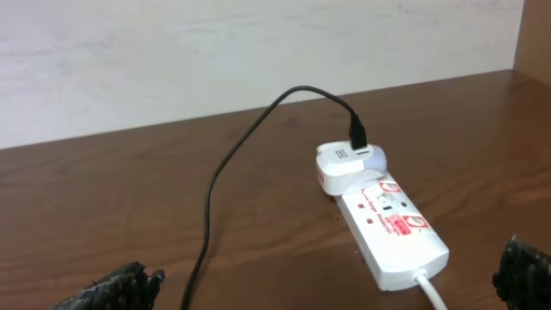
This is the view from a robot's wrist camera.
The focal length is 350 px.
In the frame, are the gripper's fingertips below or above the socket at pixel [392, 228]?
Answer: below
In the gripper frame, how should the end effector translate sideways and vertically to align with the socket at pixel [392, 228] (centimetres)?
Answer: right by 6.9, down by 11.1
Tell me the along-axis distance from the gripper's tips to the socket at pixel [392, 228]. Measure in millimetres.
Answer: 177
